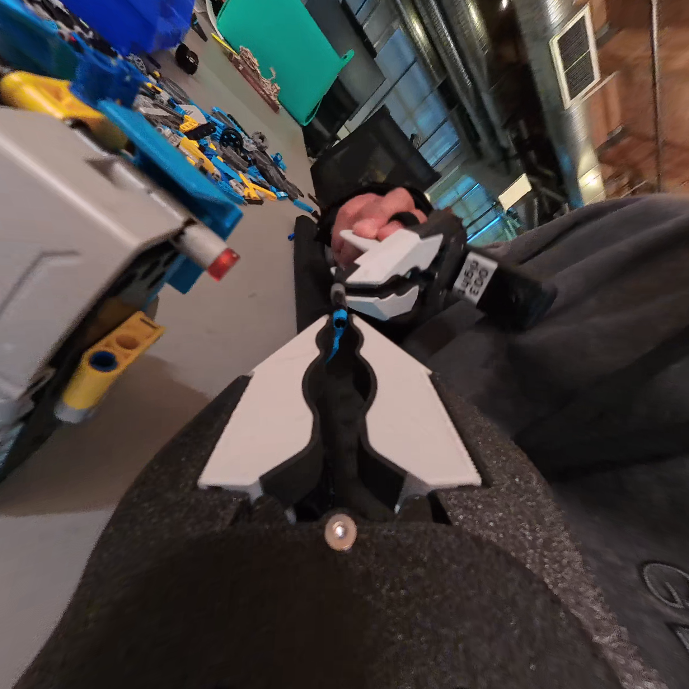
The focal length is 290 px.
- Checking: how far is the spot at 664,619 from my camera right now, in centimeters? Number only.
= 12.7
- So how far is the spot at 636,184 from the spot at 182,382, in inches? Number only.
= 217.4
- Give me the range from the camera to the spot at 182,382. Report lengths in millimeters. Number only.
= 162
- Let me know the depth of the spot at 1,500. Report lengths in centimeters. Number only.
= 9.3
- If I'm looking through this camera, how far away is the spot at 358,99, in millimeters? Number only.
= 4678
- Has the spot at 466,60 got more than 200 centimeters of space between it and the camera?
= yes
